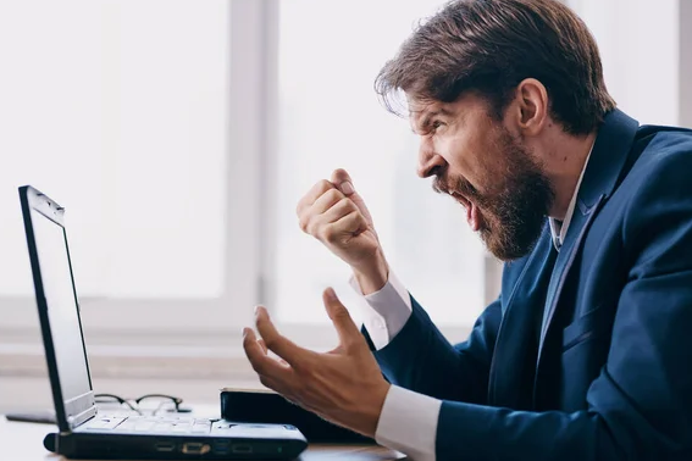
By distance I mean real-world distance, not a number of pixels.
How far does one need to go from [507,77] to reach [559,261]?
0.31 metres

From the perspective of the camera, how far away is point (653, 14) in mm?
1769

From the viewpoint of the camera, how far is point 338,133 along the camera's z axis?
2224 millimetres

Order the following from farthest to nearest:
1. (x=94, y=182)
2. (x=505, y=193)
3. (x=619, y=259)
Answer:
1. (x=94, y=182)
2. (x=505, y=193)
3. (x=619, y=259)

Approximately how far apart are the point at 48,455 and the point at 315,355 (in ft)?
1.03

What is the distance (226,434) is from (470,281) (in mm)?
1406

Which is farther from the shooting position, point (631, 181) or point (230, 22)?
point (230, 22)

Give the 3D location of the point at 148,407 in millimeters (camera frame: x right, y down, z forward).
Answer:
(-366, 329, 1543)

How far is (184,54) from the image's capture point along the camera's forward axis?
226 cm

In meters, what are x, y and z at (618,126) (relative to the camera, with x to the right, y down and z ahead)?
(0.39, -0.15, 1.18)

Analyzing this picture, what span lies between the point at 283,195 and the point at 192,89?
38 cm

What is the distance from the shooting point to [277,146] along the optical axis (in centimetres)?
222

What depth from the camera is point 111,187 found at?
222cm

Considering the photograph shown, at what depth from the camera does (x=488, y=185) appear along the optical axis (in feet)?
4.32

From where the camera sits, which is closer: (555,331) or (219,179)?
(555,331)

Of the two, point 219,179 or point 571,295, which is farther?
point 219,179

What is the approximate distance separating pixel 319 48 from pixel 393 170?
389 mm

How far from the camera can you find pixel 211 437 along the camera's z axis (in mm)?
848

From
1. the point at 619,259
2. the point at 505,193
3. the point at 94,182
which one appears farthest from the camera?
the point at 94,182

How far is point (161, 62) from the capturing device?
2261mm

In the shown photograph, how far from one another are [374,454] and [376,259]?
441 mm

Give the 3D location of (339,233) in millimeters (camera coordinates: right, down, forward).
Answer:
(-9, 5, 1288)

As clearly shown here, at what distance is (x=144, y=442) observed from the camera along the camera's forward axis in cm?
84
